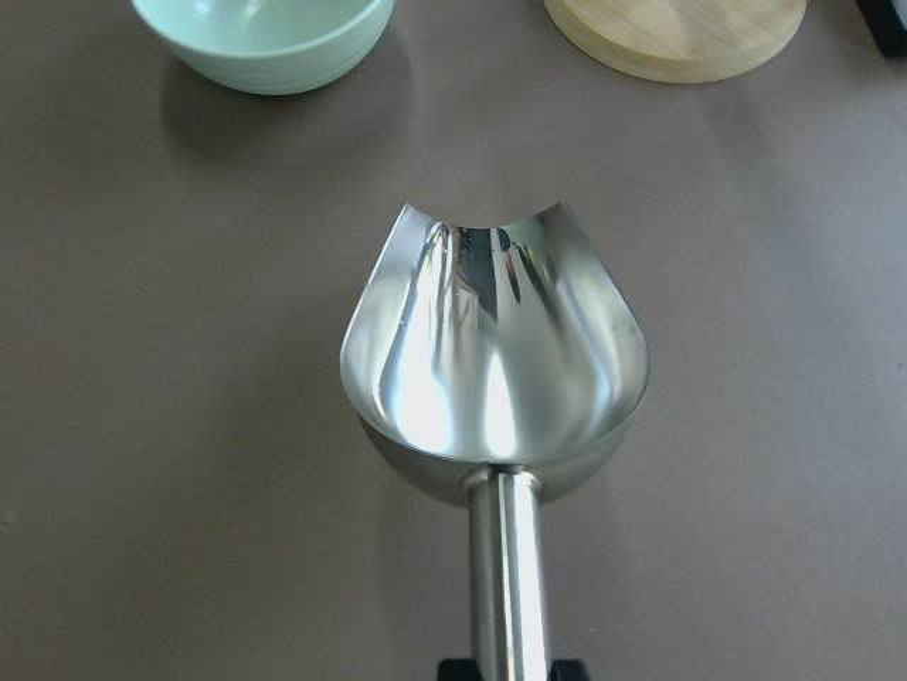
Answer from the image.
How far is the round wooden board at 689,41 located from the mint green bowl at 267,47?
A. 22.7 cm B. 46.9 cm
A

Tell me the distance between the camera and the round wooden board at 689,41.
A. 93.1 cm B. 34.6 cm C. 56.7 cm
B

